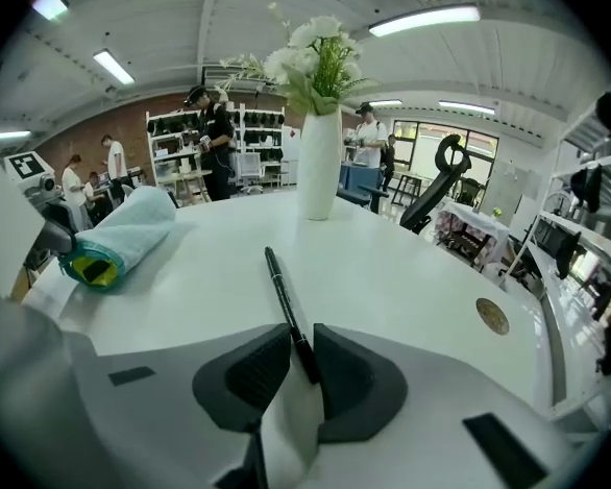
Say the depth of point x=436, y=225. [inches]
65.7 in

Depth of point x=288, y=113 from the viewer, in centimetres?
337.6 cm

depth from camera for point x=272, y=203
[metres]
0.357 m

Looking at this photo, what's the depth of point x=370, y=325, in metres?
0.118 m

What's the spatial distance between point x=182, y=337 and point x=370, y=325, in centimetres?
15.3 cm

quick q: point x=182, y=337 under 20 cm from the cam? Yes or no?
yes

